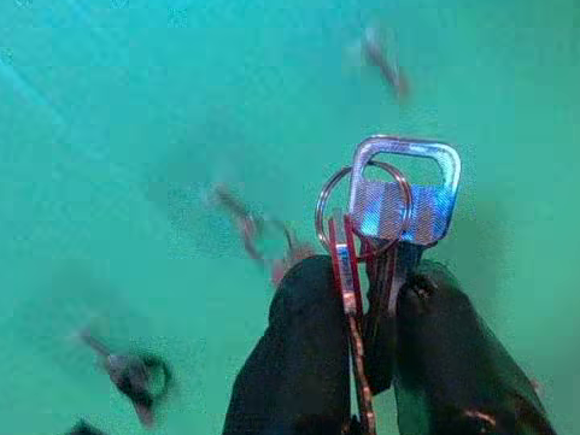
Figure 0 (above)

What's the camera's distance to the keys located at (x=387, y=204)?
8.2 cm
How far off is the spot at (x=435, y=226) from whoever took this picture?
8.1 cm
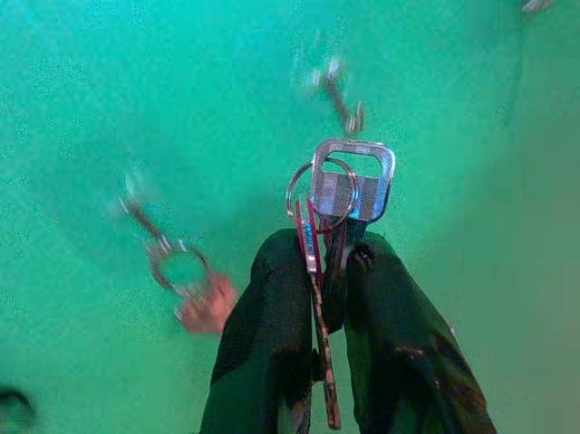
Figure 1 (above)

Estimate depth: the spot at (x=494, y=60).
15.4 cm
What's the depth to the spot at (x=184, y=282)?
15.2 cm
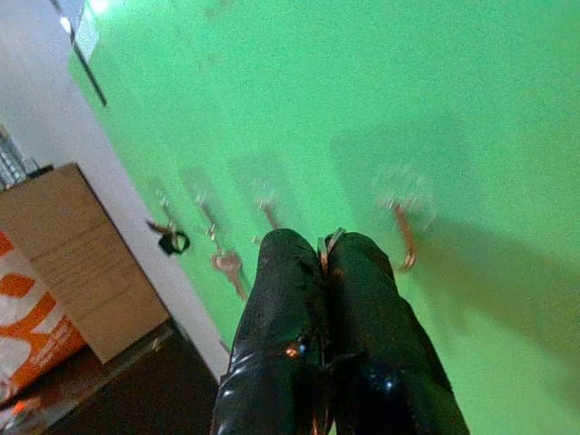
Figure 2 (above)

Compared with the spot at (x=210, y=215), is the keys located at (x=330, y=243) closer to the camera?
yes
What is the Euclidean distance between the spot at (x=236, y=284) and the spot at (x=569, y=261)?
24.0 cm
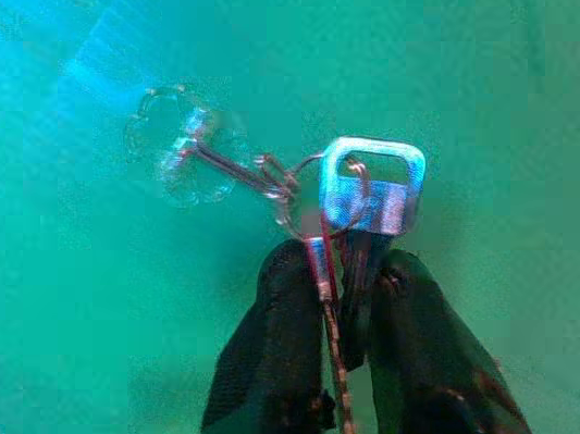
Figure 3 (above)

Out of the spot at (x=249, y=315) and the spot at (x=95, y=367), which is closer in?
the spot at (x=249, y=315)
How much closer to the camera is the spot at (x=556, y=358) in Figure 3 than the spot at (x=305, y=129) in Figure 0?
5.8 cm
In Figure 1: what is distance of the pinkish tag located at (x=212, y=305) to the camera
15.8 cm
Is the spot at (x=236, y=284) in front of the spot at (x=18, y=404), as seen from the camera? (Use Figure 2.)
yes
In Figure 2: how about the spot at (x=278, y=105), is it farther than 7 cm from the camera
yes
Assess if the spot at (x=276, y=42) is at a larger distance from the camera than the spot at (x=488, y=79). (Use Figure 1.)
no
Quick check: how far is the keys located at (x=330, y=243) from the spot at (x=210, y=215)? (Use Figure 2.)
19.8 cm
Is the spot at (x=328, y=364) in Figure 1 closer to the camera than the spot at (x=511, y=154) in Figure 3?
yes
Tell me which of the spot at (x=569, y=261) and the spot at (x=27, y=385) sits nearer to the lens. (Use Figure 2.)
the spot at (x=569, y=261)
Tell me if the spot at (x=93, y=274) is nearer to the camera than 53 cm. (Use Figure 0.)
yes
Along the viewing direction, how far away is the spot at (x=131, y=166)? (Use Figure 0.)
19.8 cm
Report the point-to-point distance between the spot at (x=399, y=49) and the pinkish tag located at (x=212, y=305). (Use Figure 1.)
13.0 cm
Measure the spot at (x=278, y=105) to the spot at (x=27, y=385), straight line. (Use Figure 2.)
97.8 cm
